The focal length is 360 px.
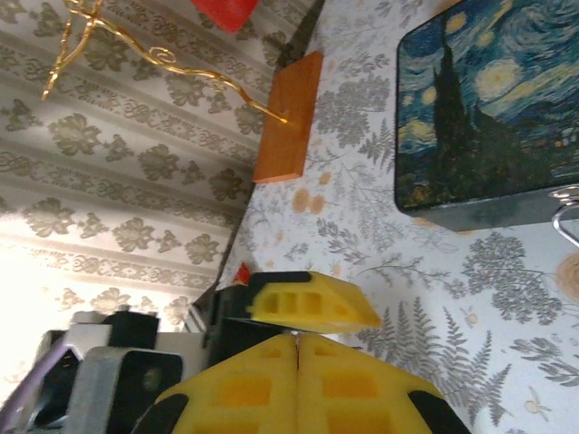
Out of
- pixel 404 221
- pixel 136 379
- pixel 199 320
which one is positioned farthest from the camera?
pixel 199 320

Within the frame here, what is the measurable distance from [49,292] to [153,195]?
0.780 ft

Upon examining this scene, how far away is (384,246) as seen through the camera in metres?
0.400

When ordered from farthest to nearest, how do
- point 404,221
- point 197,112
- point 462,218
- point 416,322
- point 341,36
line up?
1. point 197,112
2. point 341,36
3. point 404,221
4. point 416,322
5. point 462,218

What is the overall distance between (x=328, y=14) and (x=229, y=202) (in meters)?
0.391

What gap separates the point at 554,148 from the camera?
0.700 feet

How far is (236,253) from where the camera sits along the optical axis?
0.657 metres

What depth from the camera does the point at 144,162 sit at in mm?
626

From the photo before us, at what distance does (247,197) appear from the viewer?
75.0 centimetres

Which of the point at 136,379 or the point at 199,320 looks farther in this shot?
the point at 199,320

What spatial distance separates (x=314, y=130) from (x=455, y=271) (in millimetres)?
318

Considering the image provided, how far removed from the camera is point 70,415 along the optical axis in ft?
0.464

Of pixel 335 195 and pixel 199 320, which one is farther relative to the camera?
pixel 199 320

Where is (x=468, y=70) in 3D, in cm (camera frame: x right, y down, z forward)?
(13.9, -11.4, 27.2)

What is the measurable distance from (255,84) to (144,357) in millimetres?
624

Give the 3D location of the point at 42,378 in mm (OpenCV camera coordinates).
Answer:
(-126, 82, 181)

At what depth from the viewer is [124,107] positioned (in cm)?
58.5

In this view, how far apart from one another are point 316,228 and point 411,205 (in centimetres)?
22.5

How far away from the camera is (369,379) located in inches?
2.77

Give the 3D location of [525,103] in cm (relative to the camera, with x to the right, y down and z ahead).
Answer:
(15.8, -7.5, 23.2)

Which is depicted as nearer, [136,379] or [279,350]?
[279,350]

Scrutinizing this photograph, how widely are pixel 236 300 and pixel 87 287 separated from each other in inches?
21.91

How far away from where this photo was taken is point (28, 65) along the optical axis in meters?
0.507
